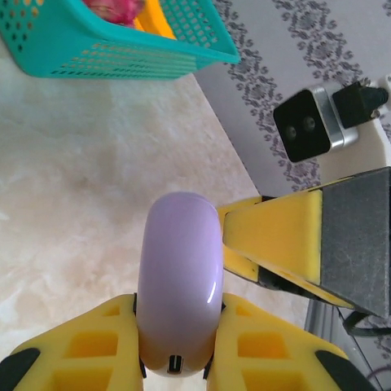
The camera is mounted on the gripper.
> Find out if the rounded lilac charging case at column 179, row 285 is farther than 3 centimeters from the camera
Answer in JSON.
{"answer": true}
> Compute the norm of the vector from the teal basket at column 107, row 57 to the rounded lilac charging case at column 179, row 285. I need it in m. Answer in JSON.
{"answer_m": 0.279}
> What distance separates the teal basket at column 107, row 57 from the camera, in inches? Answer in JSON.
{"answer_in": 11.5}
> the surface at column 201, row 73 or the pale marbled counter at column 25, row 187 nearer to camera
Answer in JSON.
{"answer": "pale marbled counter at column 25, row 187"}
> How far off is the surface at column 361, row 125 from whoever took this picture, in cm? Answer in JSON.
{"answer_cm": 19.3}
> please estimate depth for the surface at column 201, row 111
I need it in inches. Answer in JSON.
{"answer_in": 22.1}
